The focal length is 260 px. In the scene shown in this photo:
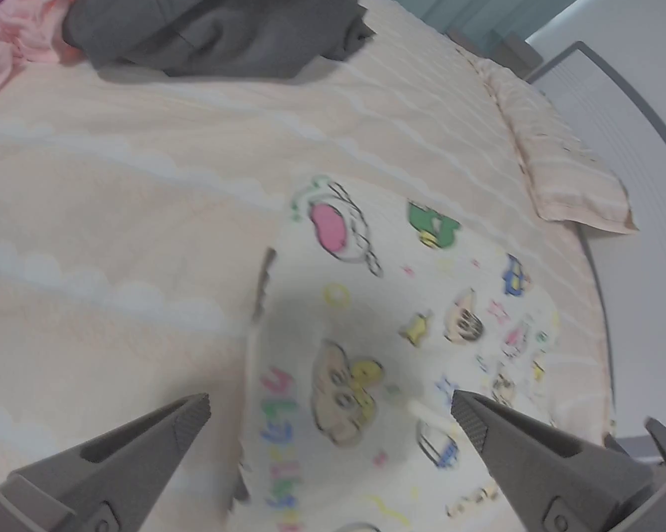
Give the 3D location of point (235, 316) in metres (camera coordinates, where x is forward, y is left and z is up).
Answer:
(0.123, 0.049, -0.025)

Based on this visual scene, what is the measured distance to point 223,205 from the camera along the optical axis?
13.9cm

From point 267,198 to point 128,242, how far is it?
0.08 m

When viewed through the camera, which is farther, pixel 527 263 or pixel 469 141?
pixel 469 141

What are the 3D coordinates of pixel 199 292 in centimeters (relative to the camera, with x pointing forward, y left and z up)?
(11.8, 6.6, -1.3)

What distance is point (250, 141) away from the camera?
0.16 meters

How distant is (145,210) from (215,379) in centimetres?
9.4

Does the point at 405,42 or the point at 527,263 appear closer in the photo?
the point at 527,263

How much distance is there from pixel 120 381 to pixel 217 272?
70 mm

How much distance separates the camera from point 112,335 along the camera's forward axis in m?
0.09

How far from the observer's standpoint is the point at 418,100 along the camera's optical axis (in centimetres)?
31.8

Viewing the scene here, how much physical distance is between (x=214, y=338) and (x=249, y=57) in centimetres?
20.3

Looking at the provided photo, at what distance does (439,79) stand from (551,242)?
39.4 cm

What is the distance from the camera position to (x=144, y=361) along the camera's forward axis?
0.10 m

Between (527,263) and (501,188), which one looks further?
(501,188)

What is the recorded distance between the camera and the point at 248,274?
0.437 feet

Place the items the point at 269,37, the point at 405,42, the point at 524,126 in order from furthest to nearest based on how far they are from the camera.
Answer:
the point at 524,126, the point at 405,42, the point at 269,37

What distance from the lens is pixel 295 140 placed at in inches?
7.06

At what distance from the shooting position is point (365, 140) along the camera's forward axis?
21.9cm

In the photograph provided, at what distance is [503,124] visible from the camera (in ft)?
1.76

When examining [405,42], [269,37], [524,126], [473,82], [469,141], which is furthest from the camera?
[473,82]

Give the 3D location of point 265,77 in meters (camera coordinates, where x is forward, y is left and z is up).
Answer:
(0.188, 0.057, 0.162)

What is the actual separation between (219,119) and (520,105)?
788 millimetres
